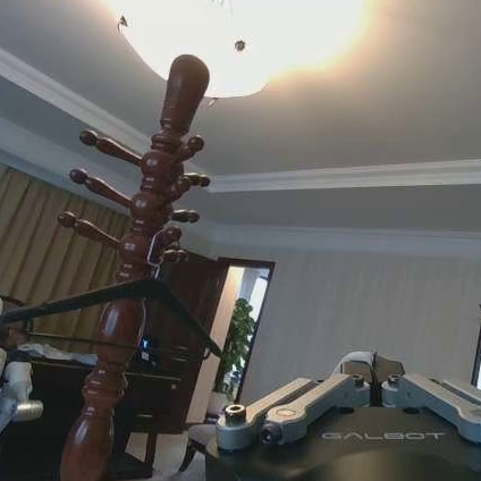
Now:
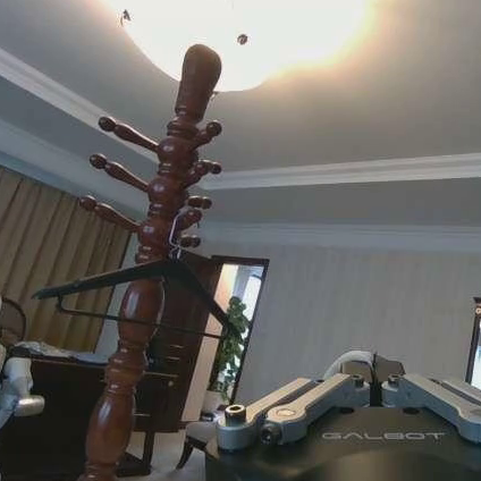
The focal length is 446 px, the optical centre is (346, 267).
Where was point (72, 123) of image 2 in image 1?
[78, 125]
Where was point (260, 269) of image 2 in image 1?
[266, 271]
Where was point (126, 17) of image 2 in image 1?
[123, 23]
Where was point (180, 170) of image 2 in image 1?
[163, 186]
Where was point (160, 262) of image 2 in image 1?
[140, 281]
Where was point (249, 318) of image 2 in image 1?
[255, 320]
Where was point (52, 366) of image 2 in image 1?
[54, 369]
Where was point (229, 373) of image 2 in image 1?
[235, 375]
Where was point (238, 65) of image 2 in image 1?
[235, 72]
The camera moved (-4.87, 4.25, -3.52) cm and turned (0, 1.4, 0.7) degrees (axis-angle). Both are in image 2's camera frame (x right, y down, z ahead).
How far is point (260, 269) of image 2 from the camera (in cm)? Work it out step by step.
In image 1: (266, 271)
Lens distortion: small
With the camera's turn undone = (266, 271) rotated by (0, -1.4, -0.7) degrees = (255, 272)
Shift in x = 255 - 260 = -5 px, too small to triangulate
Depth ≈ 496.3 cm
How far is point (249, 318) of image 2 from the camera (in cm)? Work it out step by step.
In image 1: (255, 320)
Lens distortion: small
With the camera's turn undone = (255, 320) rotated by (0, -1.4, -0.7) degrees = (244, 321)
Shift in x = 244 - 249 = -5 px, too small to triangulate
Depth ≈ 485.5 cm
